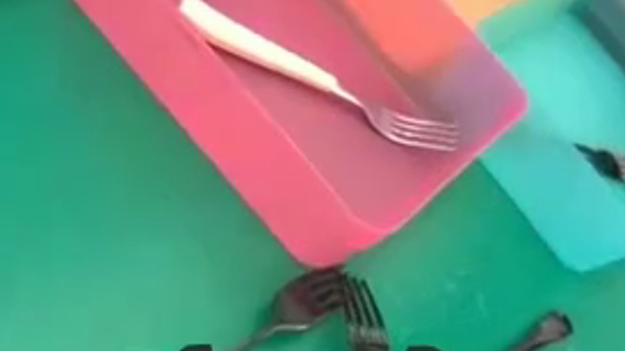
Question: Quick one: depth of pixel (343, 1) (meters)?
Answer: about 0.541 m

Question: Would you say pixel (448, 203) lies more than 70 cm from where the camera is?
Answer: no

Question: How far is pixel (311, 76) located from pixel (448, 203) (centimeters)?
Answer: about 12.4 cm

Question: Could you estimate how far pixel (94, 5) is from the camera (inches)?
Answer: about 16.6 in

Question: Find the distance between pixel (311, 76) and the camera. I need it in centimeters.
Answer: about 48.4 cm

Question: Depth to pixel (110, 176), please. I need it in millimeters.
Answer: about 387 mm

